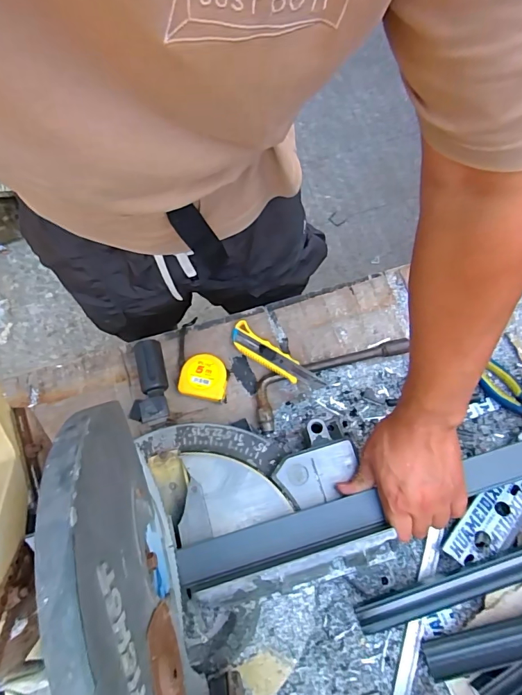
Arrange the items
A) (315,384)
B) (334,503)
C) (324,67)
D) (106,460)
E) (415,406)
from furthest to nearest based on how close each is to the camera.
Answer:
(315,384), (334,503), (415,406), (106,460), (324,67)

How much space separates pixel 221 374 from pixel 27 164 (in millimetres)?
382

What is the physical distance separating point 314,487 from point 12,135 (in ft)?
1.484

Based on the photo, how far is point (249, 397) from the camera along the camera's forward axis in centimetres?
62.1

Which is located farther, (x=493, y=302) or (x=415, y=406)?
(x=415, y=406)

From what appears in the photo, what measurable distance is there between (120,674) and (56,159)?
0.319 m

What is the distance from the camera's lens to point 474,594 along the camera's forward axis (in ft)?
1.750

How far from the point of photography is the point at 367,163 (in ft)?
5.419

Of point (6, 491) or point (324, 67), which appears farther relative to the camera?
point (6, 491)

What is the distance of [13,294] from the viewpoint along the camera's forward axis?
149.7 centimetres

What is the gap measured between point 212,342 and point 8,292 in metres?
1.210

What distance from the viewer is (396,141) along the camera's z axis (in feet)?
5.621

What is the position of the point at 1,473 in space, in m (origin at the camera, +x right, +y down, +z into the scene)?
(-0.209, 0.102, 0.330)

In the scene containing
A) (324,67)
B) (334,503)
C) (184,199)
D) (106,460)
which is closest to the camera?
(324,67)

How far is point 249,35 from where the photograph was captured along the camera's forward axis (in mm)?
204

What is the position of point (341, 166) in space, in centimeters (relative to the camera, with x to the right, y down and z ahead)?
(31.3, -70.0, 158.6)

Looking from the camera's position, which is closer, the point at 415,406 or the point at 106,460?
the point at 106,460

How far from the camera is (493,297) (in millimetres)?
323

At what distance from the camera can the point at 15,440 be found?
346mm

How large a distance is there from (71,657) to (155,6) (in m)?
0.318

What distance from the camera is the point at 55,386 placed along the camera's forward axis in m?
0.633

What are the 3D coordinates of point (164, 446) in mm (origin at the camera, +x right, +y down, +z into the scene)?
(-129, 133, 549)

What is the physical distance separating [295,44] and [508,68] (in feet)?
0.364
